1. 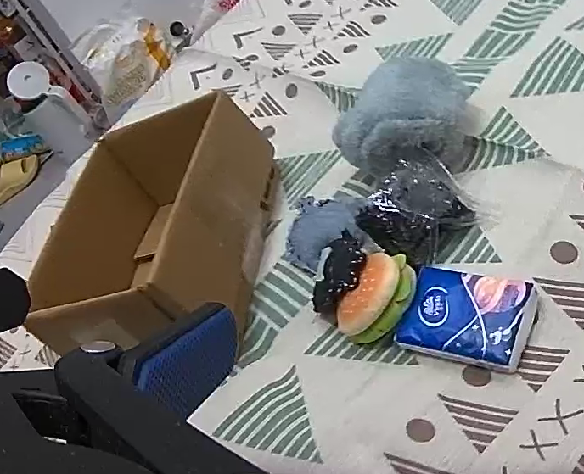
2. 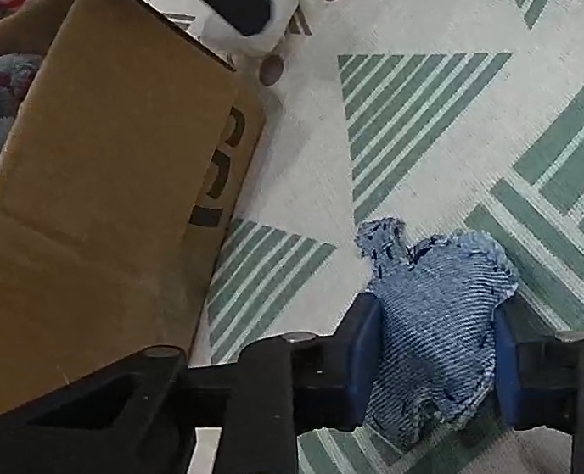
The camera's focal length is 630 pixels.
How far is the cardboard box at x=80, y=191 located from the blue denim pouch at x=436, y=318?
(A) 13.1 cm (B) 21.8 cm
A
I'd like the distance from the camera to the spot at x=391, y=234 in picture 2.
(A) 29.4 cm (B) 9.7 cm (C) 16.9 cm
C
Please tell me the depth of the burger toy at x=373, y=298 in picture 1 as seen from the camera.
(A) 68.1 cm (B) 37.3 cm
B
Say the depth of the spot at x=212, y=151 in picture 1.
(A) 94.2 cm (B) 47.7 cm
B
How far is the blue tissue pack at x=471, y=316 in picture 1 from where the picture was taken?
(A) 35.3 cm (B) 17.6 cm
A
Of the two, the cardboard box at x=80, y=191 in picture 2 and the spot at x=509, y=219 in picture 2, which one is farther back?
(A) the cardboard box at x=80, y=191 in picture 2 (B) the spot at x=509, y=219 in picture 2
A
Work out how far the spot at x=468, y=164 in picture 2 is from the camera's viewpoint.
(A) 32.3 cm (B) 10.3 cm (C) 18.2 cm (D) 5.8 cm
C
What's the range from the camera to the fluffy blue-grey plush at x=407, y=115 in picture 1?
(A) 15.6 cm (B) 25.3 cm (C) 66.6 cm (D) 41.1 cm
D
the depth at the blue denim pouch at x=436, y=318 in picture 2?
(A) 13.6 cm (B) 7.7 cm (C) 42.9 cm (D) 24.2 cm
A
